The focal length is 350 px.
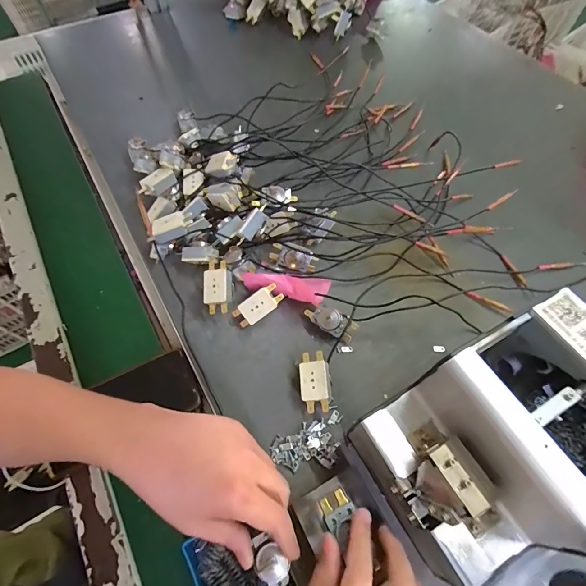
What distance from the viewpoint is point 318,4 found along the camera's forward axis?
2.200ft

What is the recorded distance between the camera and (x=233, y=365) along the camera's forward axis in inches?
15.09

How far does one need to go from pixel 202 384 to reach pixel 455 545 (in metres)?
0.265

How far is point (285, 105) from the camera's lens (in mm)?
541

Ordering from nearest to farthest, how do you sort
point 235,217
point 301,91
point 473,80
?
point 235,217
point 301,91
point 473,80

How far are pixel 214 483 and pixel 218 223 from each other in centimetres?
29.7

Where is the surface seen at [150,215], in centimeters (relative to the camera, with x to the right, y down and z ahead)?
(-19.1, -10.4, 46.0)

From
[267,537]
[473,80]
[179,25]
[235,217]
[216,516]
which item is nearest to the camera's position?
[216,516]

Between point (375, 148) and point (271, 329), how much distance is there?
1.093 ft

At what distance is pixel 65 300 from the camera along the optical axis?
17.78 inches

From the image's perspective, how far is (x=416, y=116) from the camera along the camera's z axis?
59.1cm

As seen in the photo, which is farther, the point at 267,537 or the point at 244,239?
the point at 244,239

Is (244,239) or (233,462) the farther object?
(244,239)

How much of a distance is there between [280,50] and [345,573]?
89.2cm

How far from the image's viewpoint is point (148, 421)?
10.44 inches

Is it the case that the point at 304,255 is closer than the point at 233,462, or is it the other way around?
the point at 233,462

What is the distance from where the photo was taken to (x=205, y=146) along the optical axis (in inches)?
19.68

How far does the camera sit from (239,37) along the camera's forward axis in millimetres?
763

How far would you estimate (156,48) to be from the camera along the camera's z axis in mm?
802

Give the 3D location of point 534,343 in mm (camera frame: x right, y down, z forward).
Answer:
(190, 39, 280)

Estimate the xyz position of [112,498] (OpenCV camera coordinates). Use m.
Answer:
(-0.182, 0.207, 0.352)

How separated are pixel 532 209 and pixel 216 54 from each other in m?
0.760

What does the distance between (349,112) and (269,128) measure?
0.161 meters
